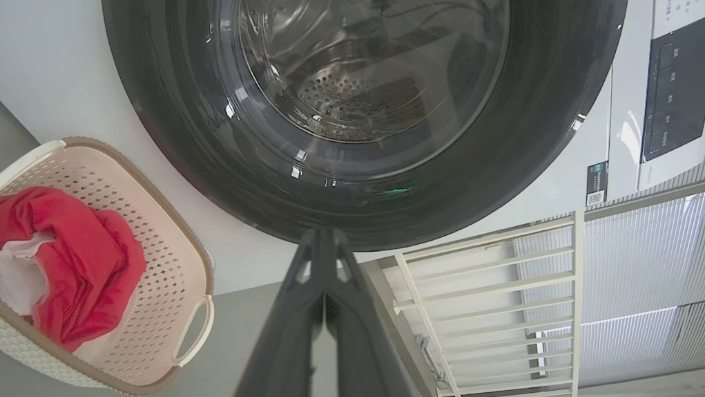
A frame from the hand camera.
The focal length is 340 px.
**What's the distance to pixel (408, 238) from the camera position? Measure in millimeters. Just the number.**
461

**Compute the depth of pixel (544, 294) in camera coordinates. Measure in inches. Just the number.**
77

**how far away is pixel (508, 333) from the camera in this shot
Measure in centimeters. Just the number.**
221

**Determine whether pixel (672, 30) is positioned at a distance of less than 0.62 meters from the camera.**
Yep.

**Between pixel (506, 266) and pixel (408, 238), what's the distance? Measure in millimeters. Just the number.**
1643

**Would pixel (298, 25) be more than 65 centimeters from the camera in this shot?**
Nope.

